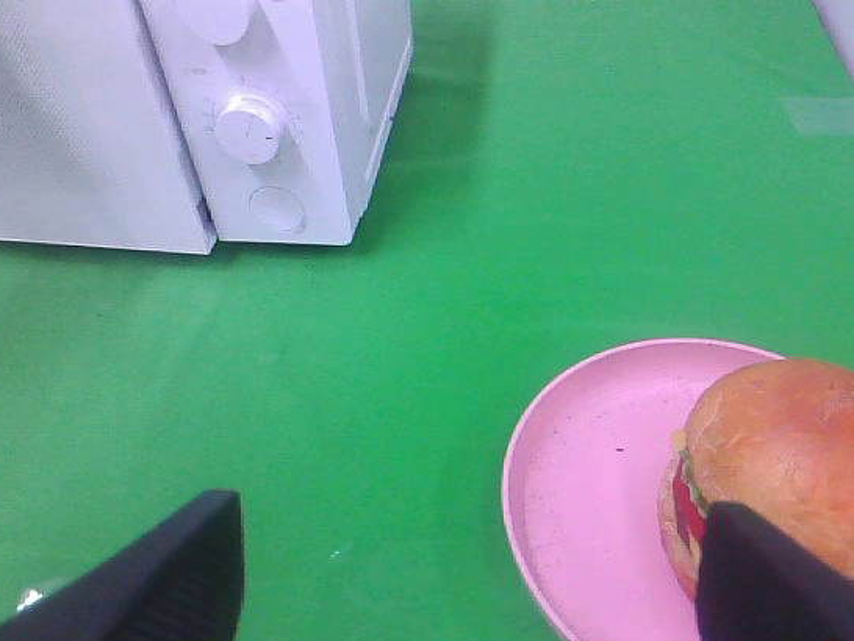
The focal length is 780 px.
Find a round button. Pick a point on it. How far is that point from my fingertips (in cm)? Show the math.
Where the fingertips would meet: pixel (479, 548), depth ≈ 12.0 cm
Round button: pixel (279, 210), depth ≈ 50.6 cm
Ahead = object depth − fingertip depth = 50.6 − 12.0 = 38.6 cm
Right of the fingertips ≈ -12.9 cm
Down from the fingertips ≈ -11.9 cm
Total distance = √(ahead² + right² + down²) = √(38.6² + (-12.9)² + (-11.9)²) = 42.4 cm
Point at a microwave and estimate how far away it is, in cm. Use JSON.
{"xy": [171, 125], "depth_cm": 46.3}
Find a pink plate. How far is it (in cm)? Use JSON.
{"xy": [592, 449], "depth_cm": 42.0}
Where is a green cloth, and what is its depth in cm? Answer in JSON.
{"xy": [609, 172], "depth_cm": 59.7}
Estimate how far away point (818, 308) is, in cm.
49.1
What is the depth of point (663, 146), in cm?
61.9
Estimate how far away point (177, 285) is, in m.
0.528
